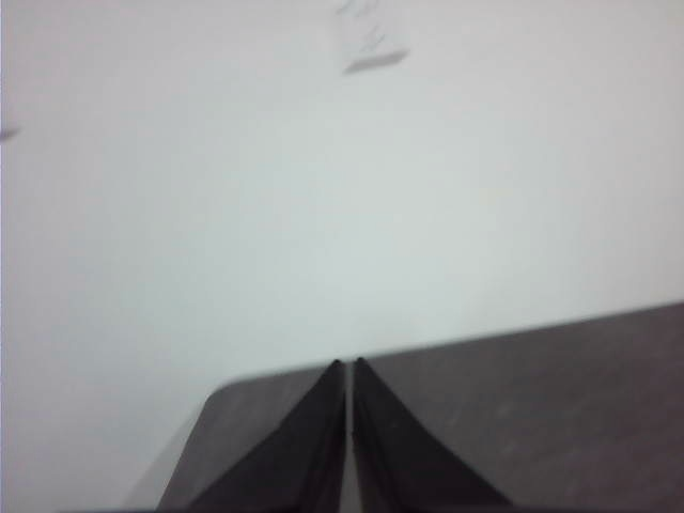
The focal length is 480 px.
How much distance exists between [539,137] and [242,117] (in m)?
0.44

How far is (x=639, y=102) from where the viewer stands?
73.0cm

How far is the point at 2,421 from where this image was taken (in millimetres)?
777

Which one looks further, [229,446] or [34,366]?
[34,366]

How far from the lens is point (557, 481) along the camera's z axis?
51.1cm

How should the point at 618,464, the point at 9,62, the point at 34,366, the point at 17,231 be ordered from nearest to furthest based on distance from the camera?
the point at 618,464, the point at 9,62, the point at 17,231, the point at 34,366

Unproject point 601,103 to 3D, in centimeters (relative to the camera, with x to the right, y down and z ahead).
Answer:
(37.3, -23.0, 72.6)

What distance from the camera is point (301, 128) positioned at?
70.8cm

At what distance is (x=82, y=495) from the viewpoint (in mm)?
812

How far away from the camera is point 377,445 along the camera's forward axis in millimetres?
83

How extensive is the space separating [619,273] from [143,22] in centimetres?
80.5

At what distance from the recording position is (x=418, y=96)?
709 mm

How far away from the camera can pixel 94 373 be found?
30.26 inches

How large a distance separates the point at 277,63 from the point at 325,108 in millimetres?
90

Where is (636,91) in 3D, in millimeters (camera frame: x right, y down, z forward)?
(426, -247, 726)

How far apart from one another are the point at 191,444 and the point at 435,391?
35.4 centimetres
